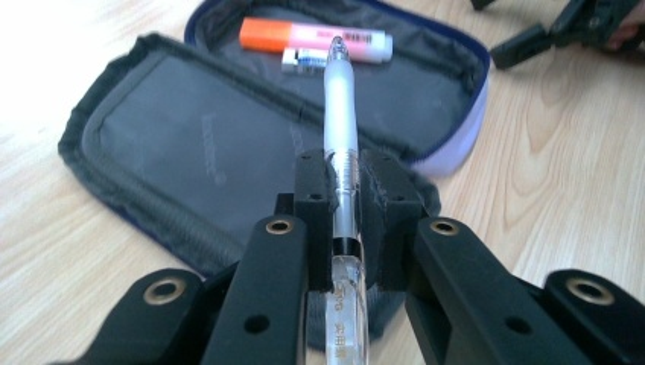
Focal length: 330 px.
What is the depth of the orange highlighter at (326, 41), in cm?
25.6
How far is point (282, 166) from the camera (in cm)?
18.3
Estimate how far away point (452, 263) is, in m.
0.065
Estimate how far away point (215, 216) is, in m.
0.174
